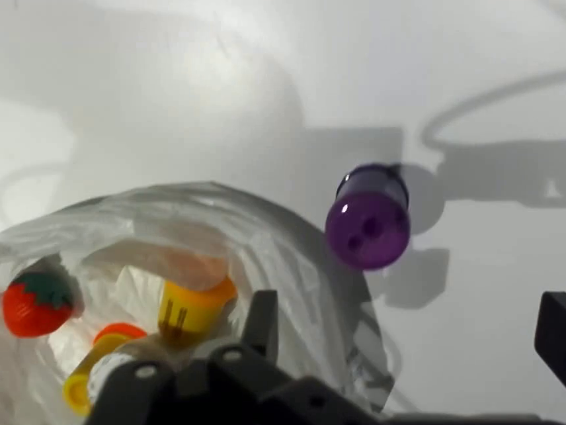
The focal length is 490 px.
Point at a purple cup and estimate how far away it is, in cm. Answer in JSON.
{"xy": [367, 224], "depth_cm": 25.1}
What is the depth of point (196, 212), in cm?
30.2
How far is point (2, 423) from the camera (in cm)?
35.8
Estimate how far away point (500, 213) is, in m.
0.298
